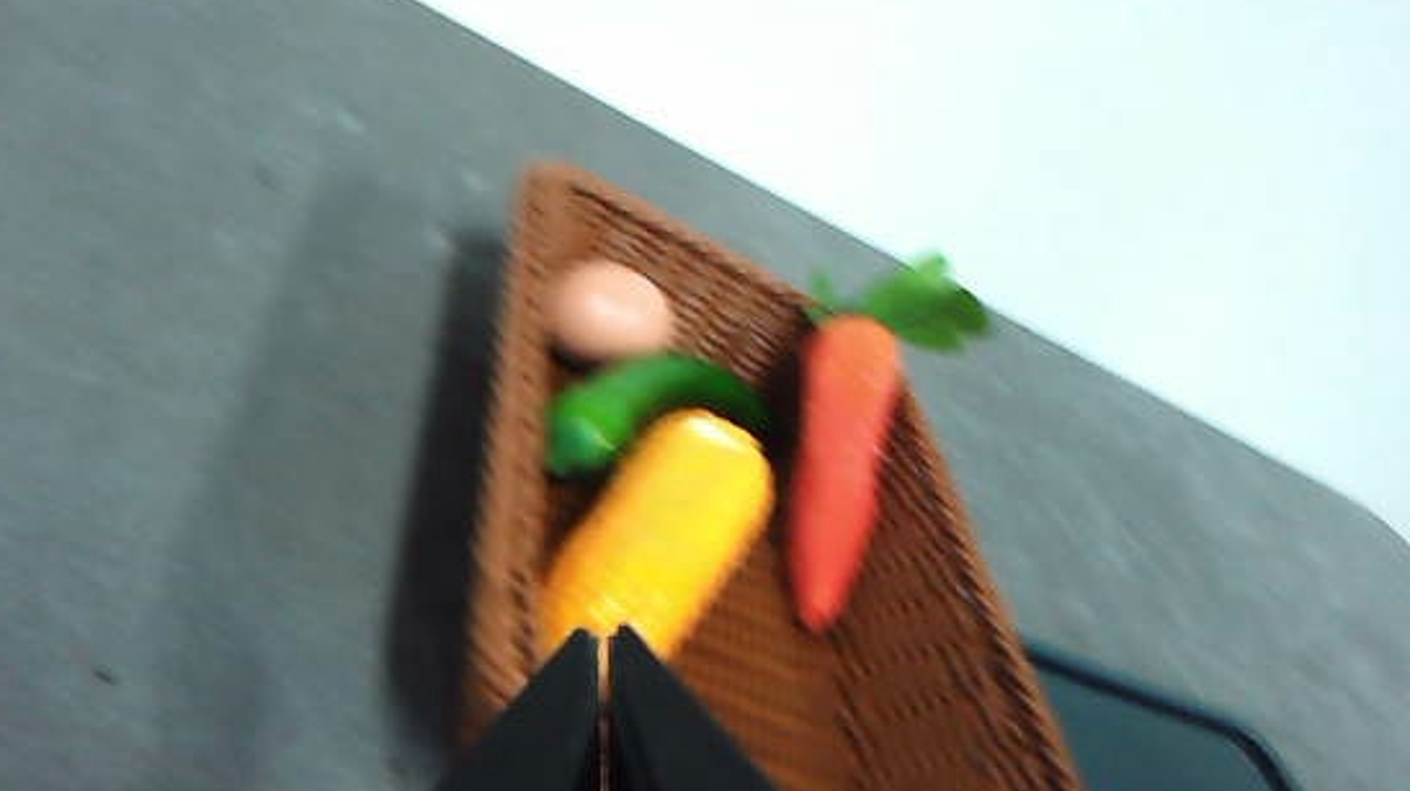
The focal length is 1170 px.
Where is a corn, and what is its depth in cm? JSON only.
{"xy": [661, 526], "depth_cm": 34.2}
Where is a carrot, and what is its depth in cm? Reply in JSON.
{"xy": [841, 462], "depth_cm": 45.2}
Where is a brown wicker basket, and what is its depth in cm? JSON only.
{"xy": [934, 748], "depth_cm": 37.0}
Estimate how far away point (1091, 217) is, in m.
0.880
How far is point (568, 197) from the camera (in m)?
0.475
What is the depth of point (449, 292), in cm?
48.6
